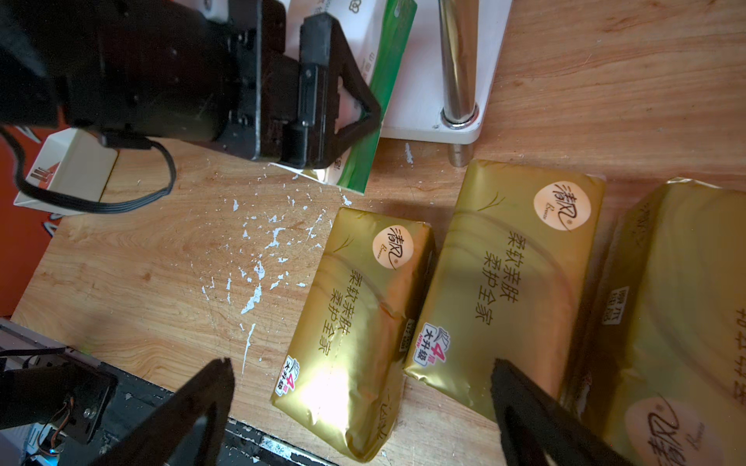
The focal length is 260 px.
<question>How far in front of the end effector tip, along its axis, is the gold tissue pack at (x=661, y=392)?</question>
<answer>0.018 m.</answer>
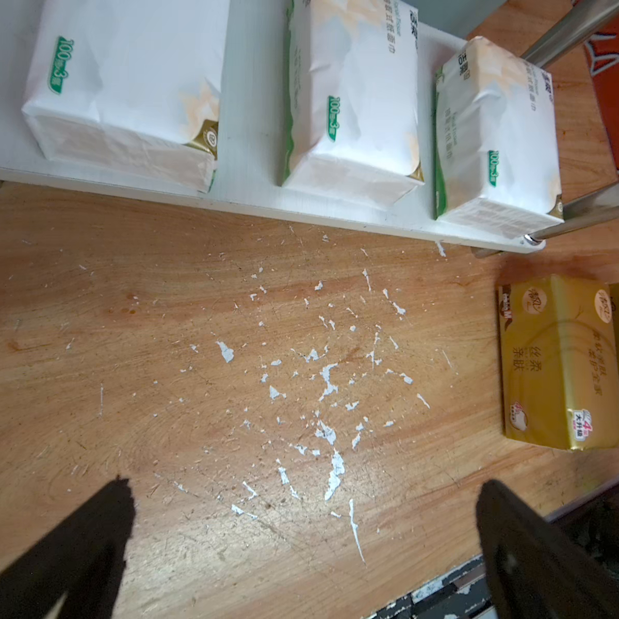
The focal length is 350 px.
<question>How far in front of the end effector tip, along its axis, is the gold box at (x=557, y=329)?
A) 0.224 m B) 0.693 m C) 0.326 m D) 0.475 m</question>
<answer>A</answer>
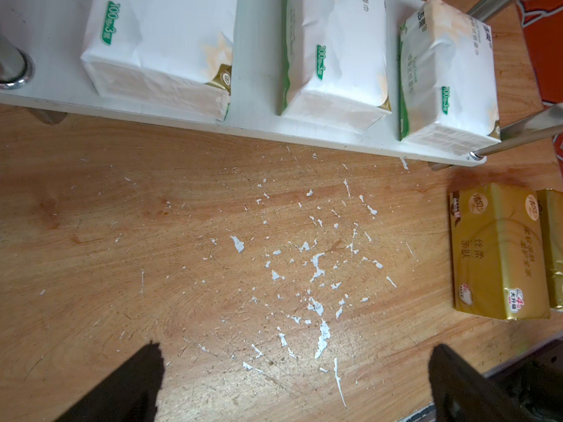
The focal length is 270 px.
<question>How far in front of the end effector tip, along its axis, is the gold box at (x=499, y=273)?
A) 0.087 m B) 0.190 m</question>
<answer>B</answer>
